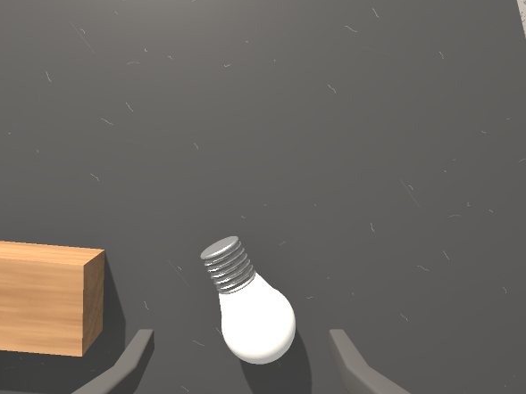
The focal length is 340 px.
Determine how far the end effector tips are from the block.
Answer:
It measures 0.136 metres.
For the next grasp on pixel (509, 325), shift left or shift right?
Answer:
That's right.
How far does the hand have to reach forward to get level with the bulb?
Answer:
Estimated 0.041 metres.
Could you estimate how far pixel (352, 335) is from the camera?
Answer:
Somewhere near 0.232 metres.
